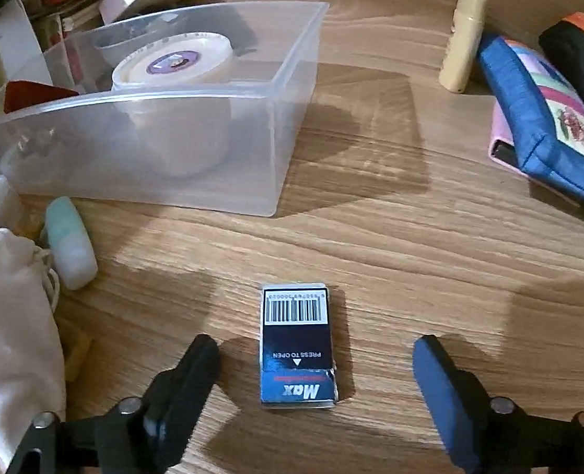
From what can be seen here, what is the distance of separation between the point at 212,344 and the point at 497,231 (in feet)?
0.498

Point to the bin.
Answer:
(279, 120)

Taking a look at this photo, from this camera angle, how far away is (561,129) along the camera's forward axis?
122 mm

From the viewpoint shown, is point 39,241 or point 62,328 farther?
point 39,241

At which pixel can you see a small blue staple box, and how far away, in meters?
(297, 345), 0.112 meters

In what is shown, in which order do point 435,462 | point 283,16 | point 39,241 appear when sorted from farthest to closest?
point 283,16, point 39,241, point 435,462

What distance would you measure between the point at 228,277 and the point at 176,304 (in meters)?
0.026

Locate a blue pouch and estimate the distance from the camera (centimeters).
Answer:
[560,136], 12.1 centimeters

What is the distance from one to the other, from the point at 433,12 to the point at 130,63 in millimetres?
264

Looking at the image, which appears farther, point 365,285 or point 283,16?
point 283,16

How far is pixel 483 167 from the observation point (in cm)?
18.2

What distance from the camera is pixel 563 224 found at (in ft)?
0.499

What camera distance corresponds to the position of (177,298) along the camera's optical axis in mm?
133

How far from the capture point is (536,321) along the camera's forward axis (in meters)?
0.117

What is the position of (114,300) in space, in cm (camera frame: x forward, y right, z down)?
(13.3, -8.4, 2.8)

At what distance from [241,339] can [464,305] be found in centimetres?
9.7

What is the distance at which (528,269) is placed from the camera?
13.4 centimetres

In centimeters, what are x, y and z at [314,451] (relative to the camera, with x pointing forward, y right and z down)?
(9.4, 0.7, 7.4)

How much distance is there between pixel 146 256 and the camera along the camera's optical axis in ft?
0.483

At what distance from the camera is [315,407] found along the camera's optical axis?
104mm
